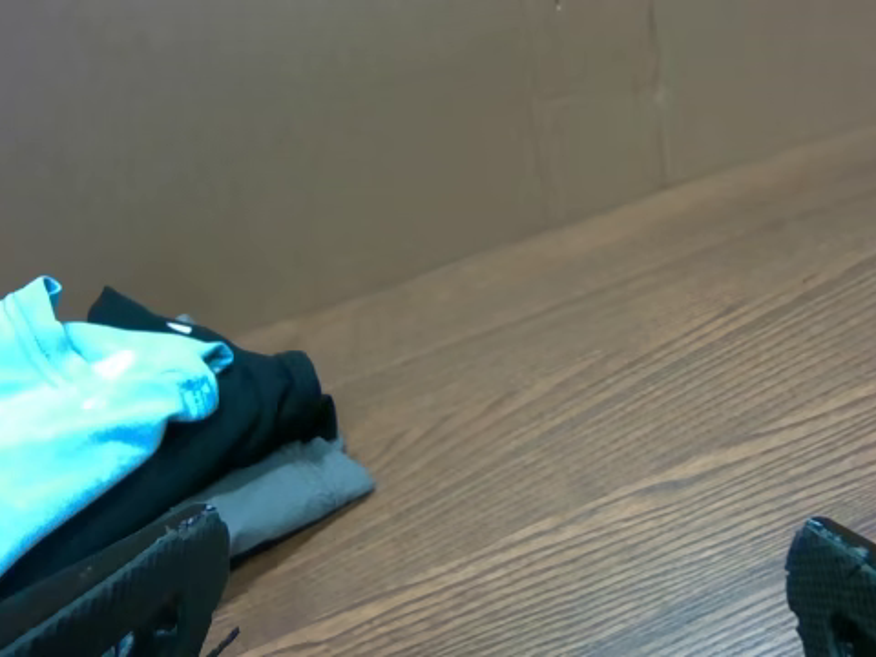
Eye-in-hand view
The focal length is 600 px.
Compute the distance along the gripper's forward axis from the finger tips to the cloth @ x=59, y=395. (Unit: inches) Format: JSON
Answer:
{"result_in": 7.4}
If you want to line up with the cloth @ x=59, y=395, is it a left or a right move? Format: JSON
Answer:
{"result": "left"}
